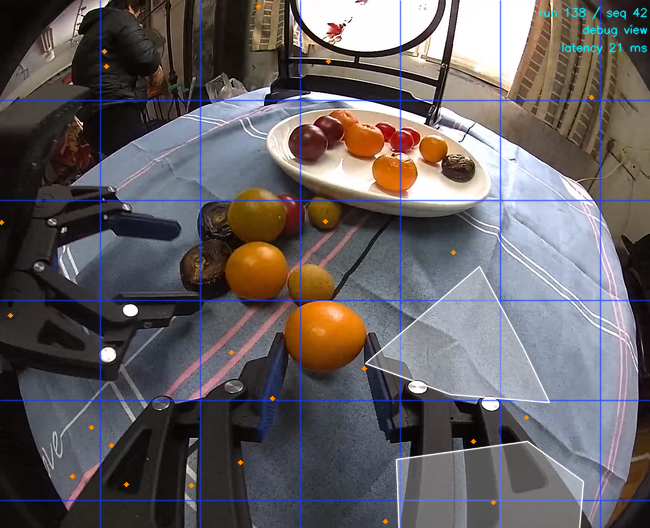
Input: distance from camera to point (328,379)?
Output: approx. 128 millimetres
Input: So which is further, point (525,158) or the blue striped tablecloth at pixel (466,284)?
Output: point (525,158)
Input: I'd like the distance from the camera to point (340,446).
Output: approx. 106 millimetres
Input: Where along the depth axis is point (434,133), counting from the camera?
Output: approx. 298 millimetres
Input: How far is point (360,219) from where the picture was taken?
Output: approx. 207 millimetres
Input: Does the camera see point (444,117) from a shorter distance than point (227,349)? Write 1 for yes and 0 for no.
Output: 0
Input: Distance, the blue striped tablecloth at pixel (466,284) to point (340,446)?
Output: approx. 145 millimetres
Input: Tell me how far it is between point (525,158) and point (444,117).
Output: approx. 215 millimetres
